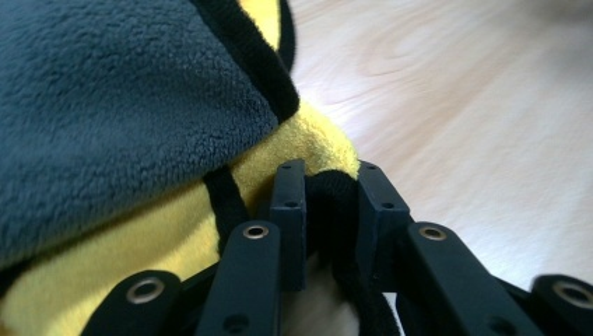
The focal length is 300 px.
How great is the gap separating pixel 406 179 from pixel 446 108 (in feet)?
0.159

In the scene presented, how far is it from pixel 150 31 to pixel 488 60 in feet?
0.565

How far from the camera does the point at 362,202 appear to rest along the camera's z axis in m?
0.085

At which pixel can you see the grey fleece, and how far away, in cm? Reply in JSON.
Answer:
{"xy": [119, 111], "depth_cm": 7.5}

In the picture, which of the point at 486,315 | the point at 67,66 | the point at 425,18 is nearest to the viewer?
the point at 486,315

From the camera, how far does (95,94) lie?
0.072 meters

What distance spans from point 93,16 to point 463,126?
0.145 meters

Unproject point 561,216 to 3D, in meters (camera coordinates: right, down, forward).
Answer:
(0.108, 0.019, 0.123)

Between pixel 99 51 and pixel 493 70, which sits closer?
pixel 99 51

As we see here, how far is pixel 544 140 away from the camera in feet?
0.465

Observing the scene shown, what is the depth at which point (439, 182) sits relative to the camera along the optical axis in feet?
0.412

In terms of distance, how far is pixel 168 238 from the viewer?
3.51 inches

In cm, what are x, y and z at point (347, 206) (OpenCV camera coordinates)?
(1.5, 1.1, 8.8)

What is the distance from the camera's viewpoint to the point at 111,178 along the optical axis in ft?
0.245

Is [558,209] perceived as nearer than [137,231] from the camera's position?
No

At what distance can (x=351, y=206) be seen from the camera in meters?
0.088

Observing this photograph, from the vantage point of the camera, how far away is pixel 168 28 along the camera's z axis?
7.3 centimetres

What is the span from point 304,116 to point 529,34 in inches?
6.79
